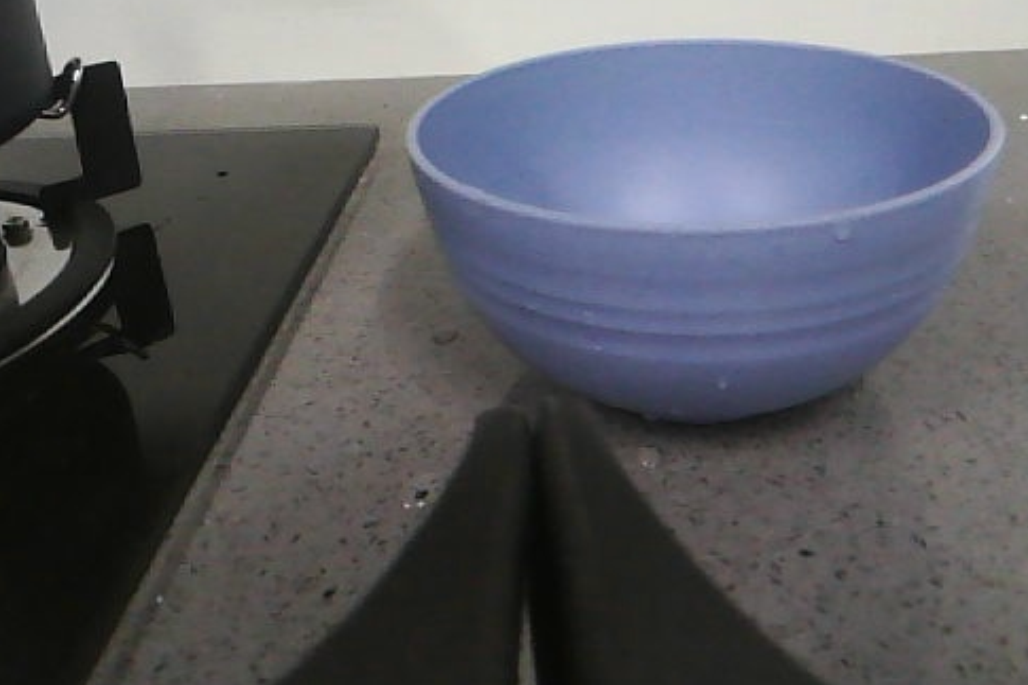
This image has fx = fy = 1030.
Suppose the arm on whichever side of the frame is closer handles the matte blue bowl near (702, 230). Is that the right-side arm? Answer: Yes
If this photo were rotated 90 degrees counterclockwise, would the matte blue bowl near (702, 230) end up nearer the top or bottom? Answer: Top
